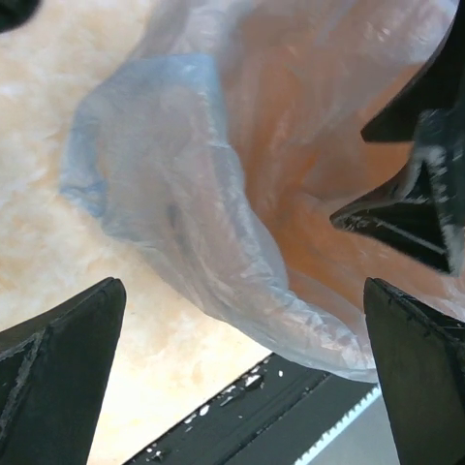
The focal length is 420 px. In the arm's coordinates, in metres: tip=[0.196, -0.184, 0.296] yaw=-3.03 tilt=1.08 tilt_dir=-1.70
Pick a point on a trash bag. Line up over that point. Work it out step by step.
Trash bag: at (219, 155)
Spot straight below the gripper: (123, 293)
Error right in the image ≈ 0.001 m
Error up in the image ≈ 0.057 m
Image right, in the arm's axes = (cos(yaw), sin(yaw)) = (cos(-3.03), sin(-3.03)) = (-0.994, -0.111)
Image up, in the arm's axes = (-sin(yaw), cos(yaw)) = (0.111, -0.994)
Move = error right × image right + error up × image up = 0.001 × (-0.994, -0.111) + 0.057 × (0.111, -0.994) = (0.005, -0.057) m
Target = tip + move = (0.196, -0.184) + (0.005, -0.057) = (0.201, -0.241) m
Distance to move = √(0.005² + (-0.057)²) = 0.057 m
Already lined up (within 0.02 m)? 0.057 ≥ 0.02, so no
